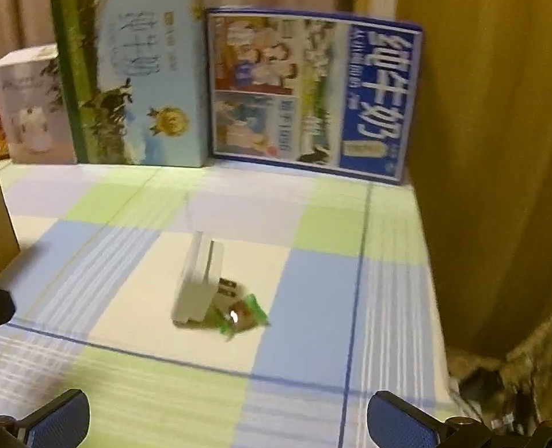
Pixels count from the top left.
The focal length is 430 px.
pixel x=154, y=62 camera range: 536 mm.
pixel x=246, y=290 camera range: 406 mm.
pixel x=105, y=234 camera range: 476 mm.
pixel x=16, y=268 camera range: 418 mm.
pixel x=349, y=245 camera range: 478 mm.
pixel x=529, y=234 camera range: 729 mm.
